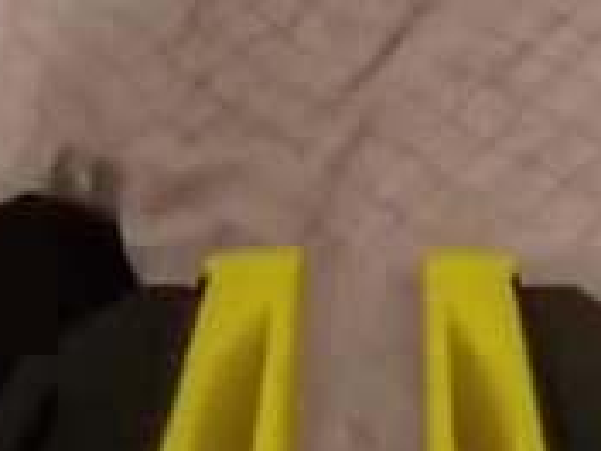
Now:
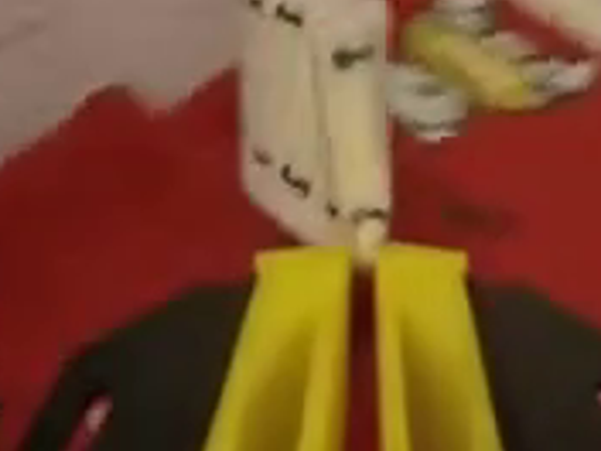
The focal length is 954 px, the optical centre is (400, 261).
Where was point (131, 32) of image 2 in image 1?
out of view
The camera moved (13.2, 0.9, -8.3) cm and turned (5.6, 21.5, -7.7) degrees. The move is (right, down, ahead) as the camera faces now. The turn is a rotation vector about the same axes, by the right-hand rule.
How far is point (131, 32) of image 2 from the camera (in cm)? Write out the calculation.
In image 1: out of view, so can't triangulate
Depth ~ 42.4 cm
